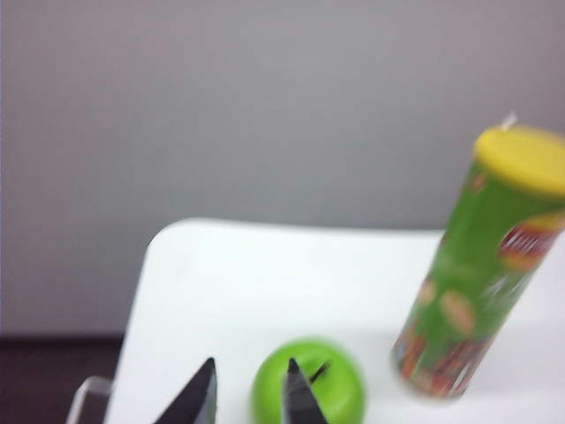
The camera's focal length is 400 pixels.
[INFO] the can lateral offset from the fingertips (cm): 12.8 right
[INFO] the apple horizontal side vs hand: right
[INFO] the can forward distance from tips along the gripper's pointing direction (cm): 14.6
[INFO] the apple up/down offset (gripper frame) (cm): 14.0 down
